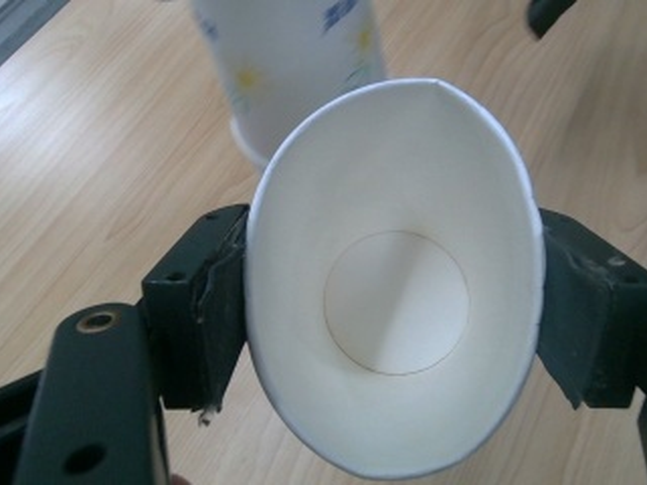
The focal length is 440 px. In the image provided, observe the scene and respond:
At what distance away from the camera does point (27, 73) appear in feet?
1.284

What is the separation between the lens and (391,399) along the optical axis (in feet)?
0.364

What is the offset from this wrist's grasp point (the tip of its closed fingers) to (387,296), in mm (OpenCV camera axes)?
(2, 15, 27)

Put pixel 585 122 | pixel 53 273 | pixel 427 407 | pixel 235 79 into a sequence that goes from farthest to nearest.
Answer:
pixel 53 273 > pixel 585 122 > pixel 235 79 > pixel 427 407

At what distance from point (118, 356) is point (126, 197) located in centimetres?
27.5

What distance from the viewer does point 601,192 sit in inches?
9.90

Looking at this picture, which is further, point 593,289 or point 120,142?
point 120,142

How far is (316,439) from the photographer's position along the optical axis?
8.9 cm

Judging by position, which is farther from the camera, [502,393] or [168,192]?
[168,192]

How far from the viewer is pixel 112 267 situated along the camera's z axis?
0.294 metres

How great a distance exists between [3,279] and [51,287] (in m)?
0.038

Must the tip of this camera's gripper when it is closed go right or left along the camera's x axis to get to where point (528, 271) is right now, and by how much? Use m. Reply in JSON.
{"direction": "right", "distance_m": 0.026}

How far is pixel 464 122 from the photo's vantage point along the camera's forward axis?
0.098 metres

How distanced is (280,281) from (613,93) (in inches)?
11.28

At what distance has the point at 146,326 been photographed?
76mm

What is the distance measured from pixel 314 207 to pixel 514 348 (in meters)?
0.062

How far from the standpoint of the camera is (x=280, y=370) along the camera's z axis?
9.7cm

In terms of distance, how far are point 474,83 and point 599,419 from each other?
22.3 cm

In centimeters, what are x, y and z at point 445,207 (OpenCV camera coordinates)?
(3.5, -1.0, 12.4)

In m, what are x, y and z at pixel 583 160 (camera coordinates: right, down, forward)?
(0.163, -0.051, 0.262)

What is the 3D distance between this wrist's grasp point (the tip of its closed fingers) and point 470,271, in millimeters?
29

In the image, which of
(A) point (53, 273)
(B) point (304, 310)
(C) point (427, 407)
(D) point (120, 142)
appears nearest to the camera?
(C) point (427, 407)

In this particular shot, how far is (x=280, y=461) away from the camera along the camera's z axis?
0.226m

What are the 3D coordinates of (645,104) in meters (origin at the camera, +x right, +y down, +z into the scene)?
(0.211, -0.091, 0.271)

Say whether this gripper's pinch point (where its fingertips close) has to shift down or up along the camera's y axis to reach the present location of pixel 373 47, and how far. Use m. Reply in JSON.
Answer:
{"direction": "up", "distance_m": 0.069}

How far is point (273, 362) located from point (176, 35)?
0.363 m

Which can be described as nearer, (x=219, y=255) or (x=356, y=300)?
(x=219, y=255)
